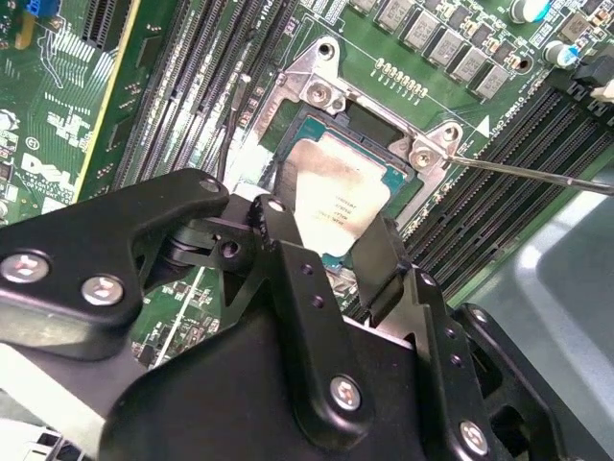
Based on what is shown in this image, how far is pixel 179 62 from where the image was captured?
13.4 centimetres

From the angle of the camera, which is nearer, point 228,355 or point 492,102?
point 228,355

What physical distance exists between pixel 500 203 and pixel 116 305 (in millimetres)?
153

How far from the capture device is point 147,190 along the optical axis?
0.303 ft

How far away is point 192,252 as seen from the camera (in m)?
0.105

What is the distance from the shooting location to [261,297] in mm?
94

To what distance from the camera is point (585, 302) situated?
0.466 ft

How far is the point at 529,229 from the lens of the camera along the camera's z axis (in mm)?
168

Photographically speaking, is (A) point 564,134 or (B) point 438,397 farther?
(A) point 564,134

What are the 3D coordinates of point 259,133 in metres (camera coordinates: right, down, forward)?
(-0.018, -0.037, 0.147)

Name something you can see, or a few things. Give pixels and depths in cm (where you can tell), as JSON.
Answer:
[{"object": "thin wire lever", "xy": [536, 172]}, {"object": "cpu", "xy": [342, 188], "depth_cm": 15.1}]

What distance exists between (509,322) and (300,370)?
0.439 ft

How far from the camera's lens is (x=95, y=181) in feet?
0.441

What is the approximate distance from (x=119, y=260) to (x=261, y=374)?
1.30 inches

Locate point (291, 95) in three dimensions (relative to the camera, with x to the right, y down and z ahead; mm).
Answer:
(-5, -49, 139)

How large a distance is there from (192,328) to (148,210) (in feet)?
0.442

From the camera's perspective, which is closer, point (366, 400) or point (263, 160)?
point (366, 400)

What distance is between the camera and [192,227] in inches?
3.99
